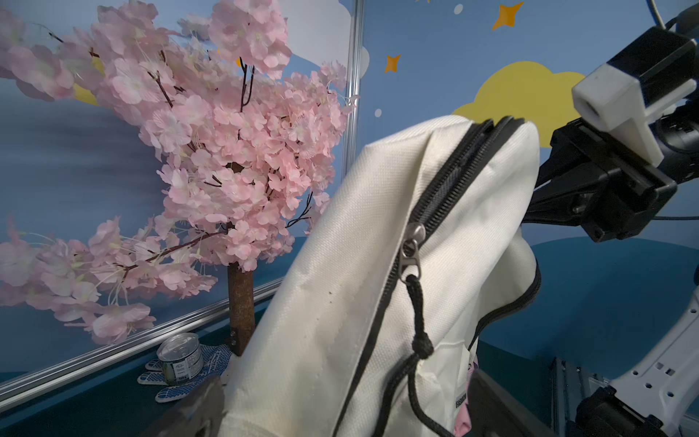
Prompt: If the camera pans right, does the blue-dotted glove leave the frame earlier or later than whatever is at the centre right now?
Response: Earlier

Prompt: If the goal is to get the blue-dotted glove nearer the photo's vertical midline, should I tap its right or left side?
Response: Left

